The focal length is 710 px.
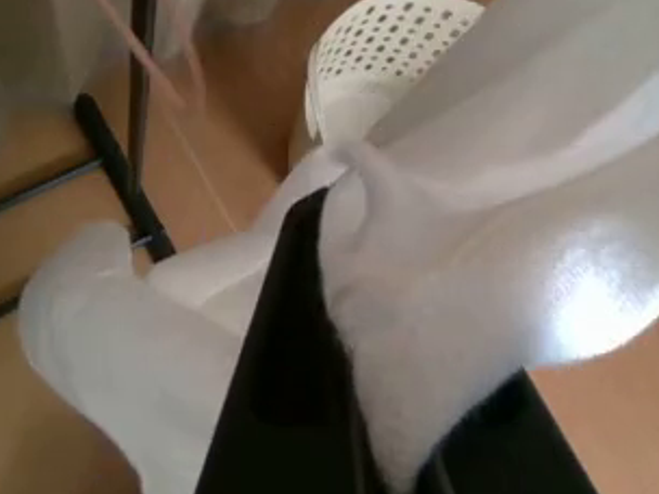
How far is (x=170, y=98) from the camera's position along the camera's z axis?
52.23 inches

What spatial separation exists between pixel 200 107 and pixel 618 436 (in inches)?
41.15

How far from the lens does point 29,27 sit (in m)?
0.981

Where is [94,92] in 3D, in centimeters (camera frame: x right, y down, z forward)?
(-43.3, -28.5, 128.5)

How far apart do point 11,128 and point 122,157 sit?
0.651 ft

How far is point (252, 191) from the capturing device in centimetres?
133.7

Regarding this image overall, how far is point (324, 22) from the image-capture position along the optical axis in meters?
1.456

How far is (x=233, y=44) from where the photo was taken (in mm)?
1392

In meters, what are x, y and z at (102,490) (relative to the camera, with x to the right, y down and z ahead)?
(-0.373, 0.399, 1.154)

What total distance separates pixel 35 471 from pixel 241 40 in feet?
2.856

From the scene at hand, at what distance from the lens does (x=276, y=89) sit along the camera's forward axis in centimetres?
139.5

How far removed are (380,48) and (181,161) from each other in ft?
1.370

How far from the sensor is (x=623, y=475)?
141.8 centimetres

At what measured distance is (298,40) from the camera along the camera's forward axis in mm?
1436

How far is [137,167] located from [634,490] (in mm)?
1123

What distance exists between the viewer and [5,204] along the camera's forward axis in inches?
46.92

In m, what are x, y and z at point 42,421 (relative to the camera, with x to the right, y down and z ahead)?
(-0.473, 0.286, 1.151)
